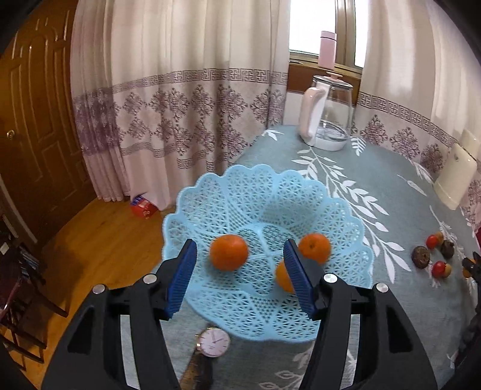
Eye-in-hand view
Does the orange at 229,249 measure wider than 0.05 m across?

No.

Which one is farther, camera-wise: the orange at 229,249 or the blue lattice basket? Reply in plain English.

My answer is the blue lattice basket.

